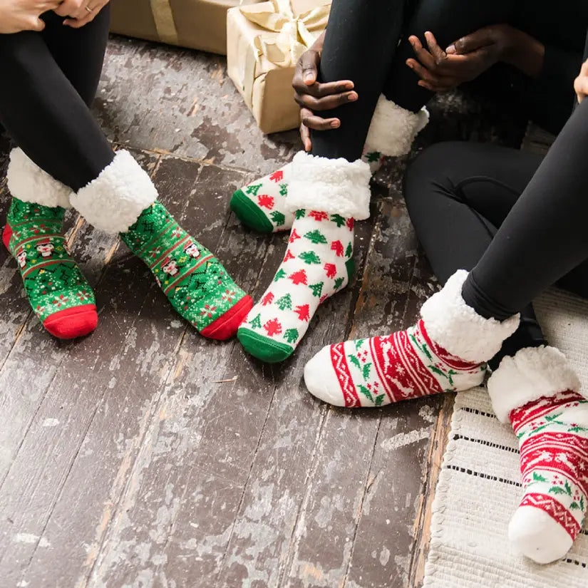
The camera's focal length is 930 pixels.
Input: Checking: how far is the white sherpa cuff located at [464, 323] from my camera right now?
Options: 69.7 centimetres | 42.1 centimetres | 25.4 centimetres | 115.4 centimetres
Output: 115.4 centimetres
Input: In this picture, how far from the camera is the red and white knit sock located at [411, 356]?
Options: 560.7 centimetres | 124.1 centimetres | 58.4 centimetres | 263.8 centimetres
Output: 124.1 centimetres
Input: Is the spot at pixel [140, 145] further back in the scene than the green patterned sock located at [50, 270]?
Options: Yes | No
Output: Yes
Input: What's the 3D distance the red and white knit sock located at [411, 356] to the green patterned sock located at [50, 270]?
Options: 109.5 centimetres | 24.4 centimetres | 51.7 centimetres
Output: 51.7 centimetres
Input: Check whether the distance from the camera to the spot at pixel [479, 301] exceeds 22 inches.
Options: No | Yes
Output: Yes
